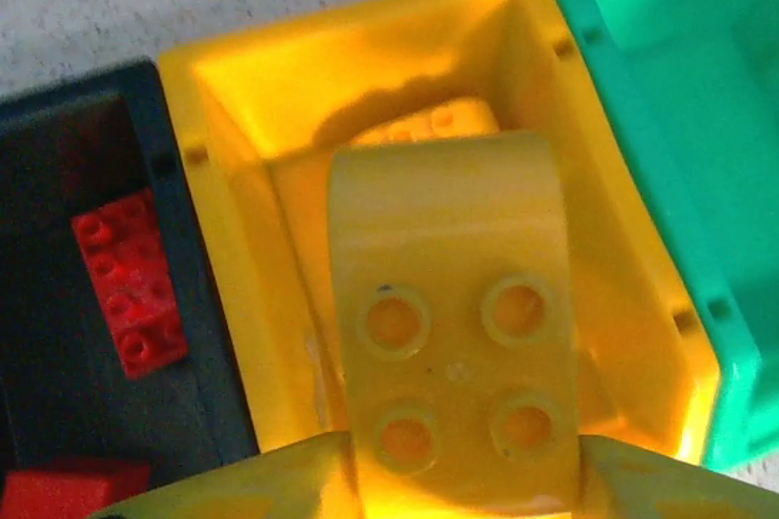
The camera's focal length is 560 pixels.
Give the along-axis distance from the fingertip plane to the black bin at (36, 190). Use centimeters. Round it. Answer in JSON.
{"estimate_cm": 11}
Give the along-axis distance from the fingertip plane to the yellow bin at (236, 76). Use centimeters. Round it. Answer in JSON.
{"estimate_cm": 11}
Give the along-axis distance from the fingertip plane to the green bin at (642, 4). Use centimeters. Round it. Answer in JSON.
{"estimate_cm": 17}
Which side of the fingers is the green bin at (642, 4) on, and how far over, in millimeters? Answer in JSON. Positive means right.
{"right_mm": 67}
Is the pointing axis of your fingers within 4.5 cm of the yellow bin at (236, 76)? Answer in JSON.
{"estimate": false}
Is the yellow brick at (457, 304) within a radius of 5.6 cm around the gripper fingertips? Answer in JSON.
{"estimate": true}
